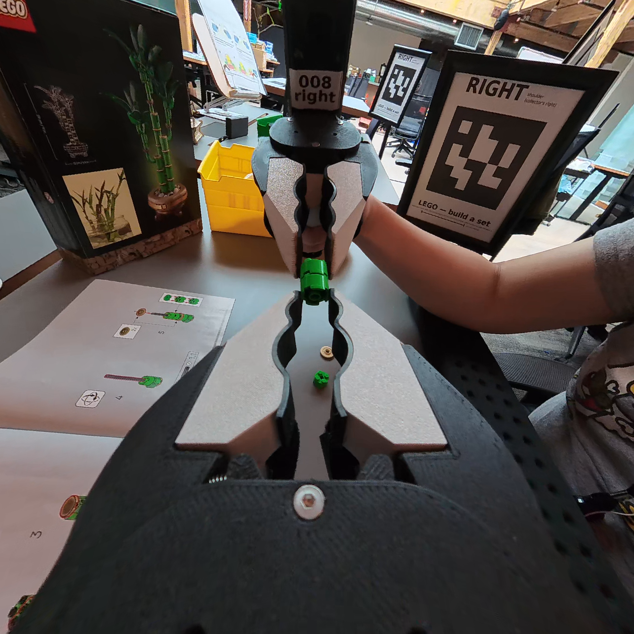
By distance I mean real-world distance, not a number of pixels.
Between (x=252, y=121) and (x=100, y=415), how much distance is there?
1.38 m

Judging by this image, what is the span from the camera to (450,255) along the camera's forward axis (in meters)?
0.34

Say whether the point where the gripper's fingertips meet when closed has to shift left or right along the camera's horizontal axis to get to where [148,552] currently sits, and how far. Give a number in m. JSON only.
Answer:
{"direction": "left", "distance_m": 0.027}

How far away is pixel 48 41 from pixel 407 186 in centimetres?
59.1

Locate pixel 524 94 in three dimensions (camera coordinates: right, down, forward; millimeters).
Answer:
(347, -371, 444)

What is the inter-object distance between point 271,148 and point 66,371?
27.0 centimetres

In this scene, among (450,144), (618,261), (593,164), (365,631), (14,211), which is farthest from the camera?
(593,164)

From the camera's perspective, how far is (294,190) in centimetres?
17.6

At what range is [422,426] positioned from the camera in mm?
68

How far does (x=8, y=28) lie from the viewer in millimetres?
208

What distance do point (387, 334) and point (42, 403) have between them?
0.950 feet

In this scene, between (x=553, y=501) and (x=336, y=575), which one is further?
(x=553, y=501)

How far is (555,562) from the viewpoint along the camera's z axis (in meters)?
0.05

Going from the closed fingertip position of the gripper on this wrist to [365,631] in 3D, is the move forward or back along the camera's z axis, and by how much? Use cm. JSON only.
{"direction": "back", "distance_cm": 11.6}

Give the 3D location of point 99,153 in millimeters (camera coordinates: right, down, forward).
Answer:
(-240, -181, 294)

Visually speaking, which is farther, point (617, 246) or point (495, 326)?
point (495, 326)

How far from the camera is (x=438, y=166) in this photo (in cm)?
56.5

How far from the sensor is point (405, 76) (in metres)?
1.37

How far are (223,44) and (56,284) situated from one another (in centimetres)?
121.9

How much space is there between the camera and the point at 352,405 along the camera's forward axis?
0.07 metres

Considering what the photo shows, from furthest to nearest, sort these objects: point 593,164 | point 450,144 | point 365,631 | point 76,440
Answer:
point 593,164 → point 450,144 → point 76,440 → point 365,631

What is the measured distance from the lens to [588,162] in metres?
3.71

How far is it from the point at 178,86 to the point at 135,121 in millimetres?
77

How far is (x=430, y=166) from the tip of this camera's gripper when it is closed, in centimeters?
57.7

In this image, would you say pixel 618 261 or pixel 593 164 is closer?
pixel 618 261

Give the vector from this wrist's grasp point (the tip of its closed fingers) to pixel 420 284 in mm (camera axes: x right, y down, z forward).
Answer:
(139, -29, 202)

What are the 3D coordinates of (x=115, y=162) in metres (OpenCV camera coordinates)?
(-0.235, -0.180, 0.310)
